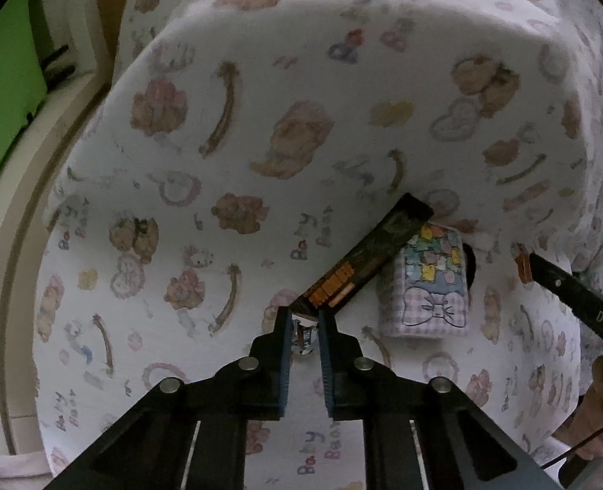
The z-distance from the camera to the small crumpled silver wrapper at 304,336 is 12.8 cm.
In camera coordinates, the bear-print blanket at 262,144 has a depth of 10.0 cm.
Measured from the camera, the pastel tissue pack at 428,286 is 12.8 cm away.
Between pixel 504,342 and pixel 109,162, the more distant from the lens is pixel 504,342.
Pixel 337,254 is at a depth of 16.0 cm.
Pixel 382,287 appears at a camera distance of 14.8 cm.
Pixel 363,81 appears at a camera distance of 7.7 cm.
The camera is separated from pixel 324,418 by 11.9 cm.
